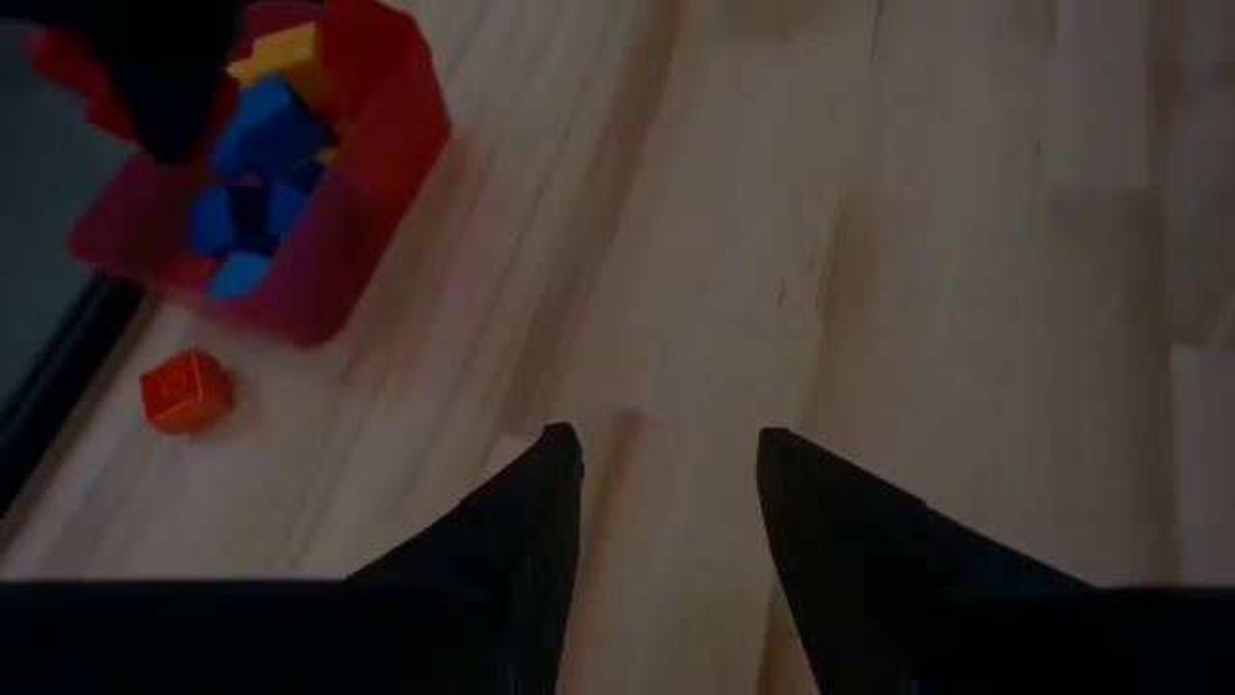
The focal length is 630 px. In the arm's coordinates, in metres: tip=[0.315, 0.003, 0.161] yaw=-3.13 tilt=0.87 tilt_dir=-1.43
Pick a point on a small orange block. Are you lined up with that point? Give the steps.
Small orange block: pixel (186, 389)
Going straight down, the gripper lands at: (710, 595)
Gap right in the picture ≈ -0.257 m
Gap up in the picture ≈ 0.101 m
Picture right, in the arm's axes = (cos(yaw), sin(yaw)) = (cos(-3.13), sin(-3.13)) = (-1.000, -0.012)
Picture up, in the arm's axes = (-sin(yaw), cos(yaw)) = (0.012, -1.000)
Move = gap right × picture right + gap up × picture up = -0.257 × (-1.000, -0.012) + 0.101 × (0.012, -1.000) = (0.258, -0.098) m
New position = tip + move = (0.315, 0.003) + (0.258, -0.098) = (0.573, -0.095) m
Length of the move = √(0.258² + (-0.098)²) = 0.276 m
Lined up (within 0.02 m)? 0.276 ≥ 0.02, so no
